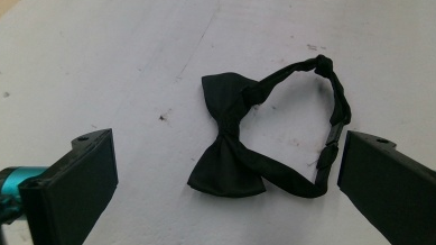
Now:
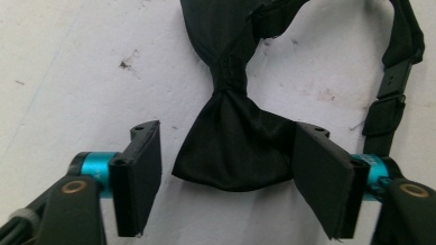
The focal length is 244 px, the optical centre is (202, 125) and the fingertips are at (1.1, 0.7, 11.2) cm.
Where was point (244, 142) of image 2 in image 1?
[234, 168]
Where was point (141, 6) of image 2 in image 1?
[175, 81]
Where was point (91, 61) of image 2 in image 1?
[141, 114]
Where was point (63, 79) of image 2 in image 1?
[122, 125]
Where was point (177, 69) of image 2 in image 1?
[196, 122]
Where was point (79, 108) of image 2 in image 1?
[130, 144]
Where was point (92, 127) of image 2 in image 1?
[138, 157]
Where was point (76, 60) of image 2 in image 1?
[131, 113]
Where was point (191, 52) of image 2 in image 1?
[206, 112]
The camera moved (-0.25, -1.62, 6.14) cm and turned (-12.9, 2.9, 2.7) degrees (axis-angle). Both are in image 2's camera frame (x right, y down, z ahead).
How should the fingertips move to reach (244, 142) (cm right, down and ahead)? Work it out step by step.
Match in image 1: (234, 168)
Lens distortion: small
Corrected for the turn = (234, 168) rotated by (12.9, -2.9, -2.7) degrees = (222, 111)
Disparity in y = 111 - 142 = -31 px
Pixels from centre = 111 - 125 = -14 px
Depth = (focal length * move down - pixels from centre * move ahead) / disparity = (244 * (-1.62) - (-14) * 6.14) / (-31) = (-395.28 - (-85.96)) / (-31) = -309.32 / (-31) = 10.0 cm
Right of the camera = (x - centre x) * depth / focal length = (244 - 202) * 10.0 / 244 = 1.7 cm
Down from the camera = (y - centre y) * depth / focal length = (142 - 125) * 10.0 / 244 = 0.7 cm
Offset = (right, down, depth) - fingertips = (1.7, 0.7, 10.0) - (1.1, 0.7, 11.2) = (0.6, 0.0, -1.2) cm
Between the fingers? yes
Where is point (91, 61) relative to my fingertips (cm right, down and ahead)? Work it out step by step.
Match in image 1: (141, 114)
Lens distortion: small
Corrected for the turn = (141, 114) rotated by (12.9, -2.9, -2.7) degrees = (123, 60)
Disparity in x = 123 - 91 = 32 px
Pixels from centre = 123 - 202 = -79 px
Depth = (focal length * move right - pixels from centre * move ahead) / disparity = (244 * (-0.25) - (-79) * 6.14) / 32 = (-61 - (-485.06)) / 32 = 424.06 / 32 = 13.3 cm
Right of the camera = (x - centre x) * depth / focal length = (91 - 202) * 13.3 / 244 = -6.1 cm
Down from the camera = (y - centre y) * depth / focal length = (61 - 125) * 13.3 / 244 = -3.5 cm
Offset = (right, down, depth) - fingertips = (-6.1, -3.5, 13.3) - (1.1, 0.7, 11.2) = (-7.2, -4.2, 2.1) cm
Between the fingers? no
